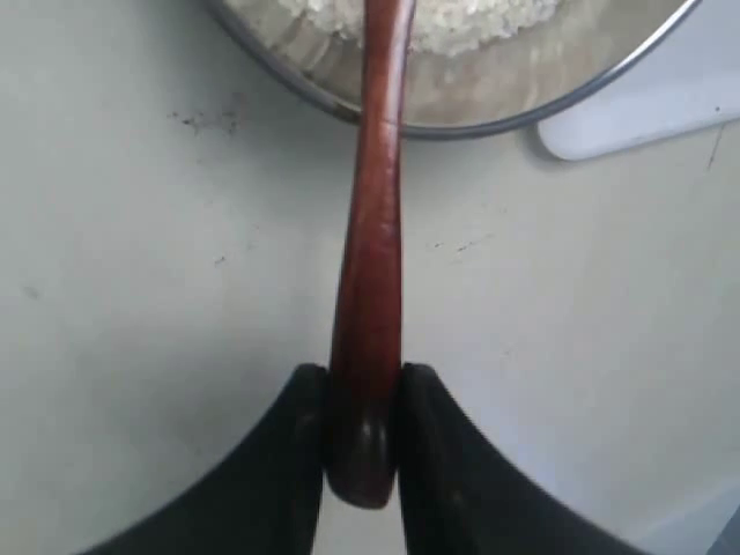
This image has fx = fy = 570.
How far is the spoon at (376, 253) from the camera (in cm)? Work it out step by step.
Real size ~ 1.1 cm
Edges: (344, 251), (401, 255)
Size in pixels = sqrt((401 - 344)**2 + (255 - 251)**2) = 57 px
Depth = focal length * real size / size in pixels = 570 * 1.1 / 57 = 11.0 cm
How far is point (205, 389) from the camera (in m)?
0.231
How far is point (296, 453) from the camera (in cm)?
8.2
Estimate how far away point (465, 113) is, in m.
0.128
